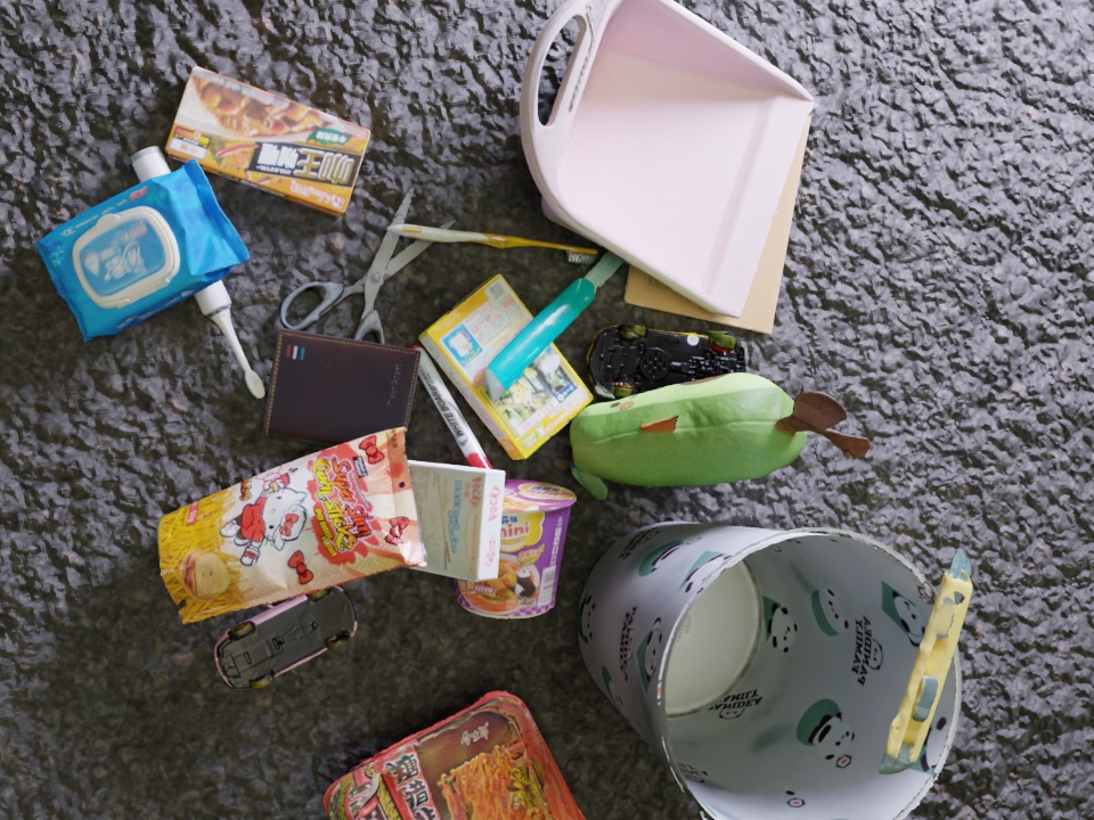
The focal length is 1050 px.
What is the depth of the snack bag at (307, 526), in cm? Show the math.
Edges: (159, 560), (415, 497)
Physical size parallel to the image plane: about 20.8 cm
Size in pixels = sqrt((415 - 159)^2 + (560 - 497)^2) = 264 px
Depth = focal length * physical size / size in pixels = 1050 * 20.8 / 264 = 82.7 cm
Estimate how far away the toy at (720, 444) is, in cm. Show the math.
Edges: (572, 459), (843, 406)
Physical size parallel to the image plane: about 22.7 cm
Size in pixels = sqrt((843 - 572)^2 + (459 - 406)^2) = 276 px
Depth = focal length * physical size / size in pixels = 1050 * 22.7 / 276 = 86.4 cm
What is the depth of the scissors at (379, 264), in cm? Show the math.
Edges: (279, 319), (409, 206)
Physical size parallel to the image plane: about 14.8 cm
Size in pixels = sqrt((409 - 279)^2 + (319 - 206)^2) = 172 px
Depth = focal length * physical size / size in pixels = 1050 * 14.8 / 172 = 90.3 cm
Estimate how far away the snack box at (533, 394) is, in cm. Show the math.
Edges: (456, 305), (558, 433)
Physical size parallel to the image plane: about 14.1 cm
Size in pixels = sqrt((558 - 456)^2 + (433 - 305)^2) = 164 px
Depth = focal length * physical size / size in pixels = 1050 * 14.1 / 164 = 90.3 cm
